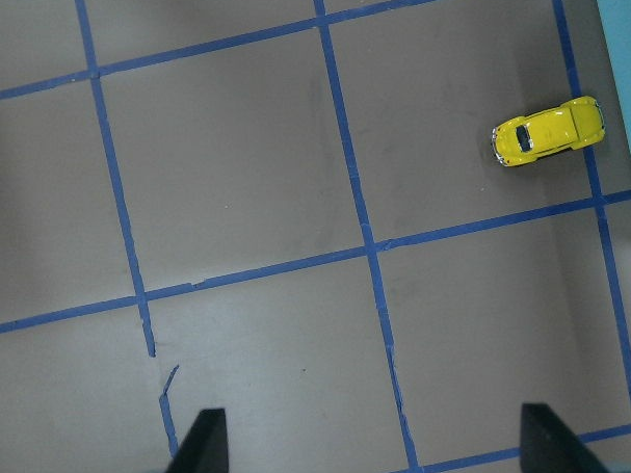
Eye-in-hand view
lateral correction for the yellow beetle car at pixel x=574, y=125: right: 215 millimeters
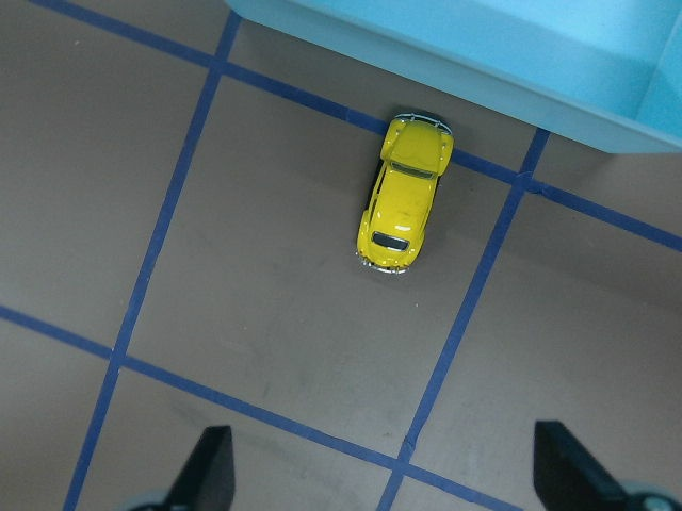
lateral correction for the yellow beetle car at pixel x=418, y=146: right: 39 millimeters
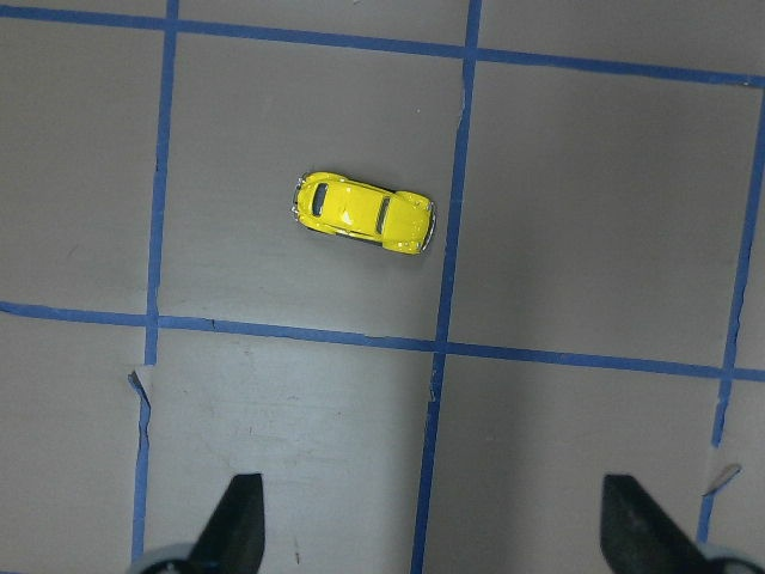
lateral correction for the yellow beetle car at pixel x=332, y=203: left: 53 millimeters
